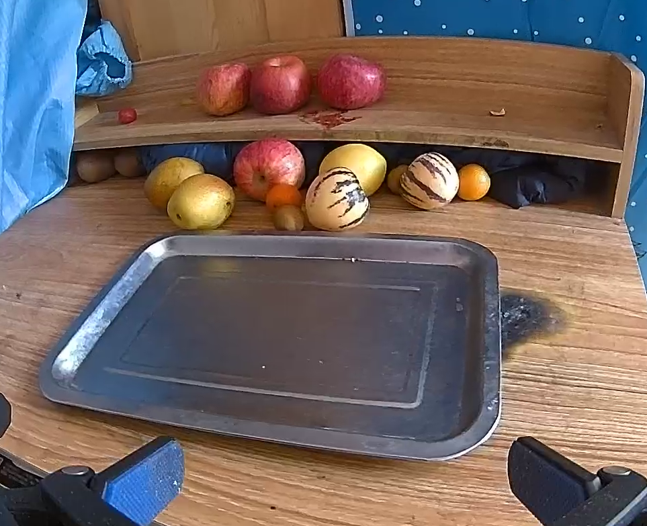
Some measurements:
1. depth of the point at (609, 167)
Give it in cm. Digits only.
40.2
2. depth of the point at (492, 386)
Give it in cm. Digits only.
25.2
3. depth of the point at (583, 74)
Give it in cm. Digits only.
43.9
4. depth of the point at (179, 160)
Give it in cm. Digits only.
49.5
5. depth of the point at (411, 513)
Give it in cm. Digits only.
21.1
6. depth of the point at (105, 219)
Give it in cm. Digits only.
52.6
